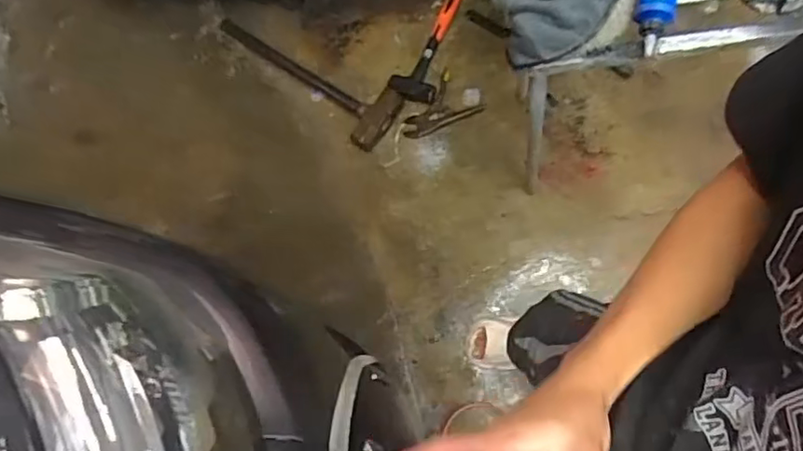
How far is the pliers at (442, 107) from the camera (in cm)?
151.9
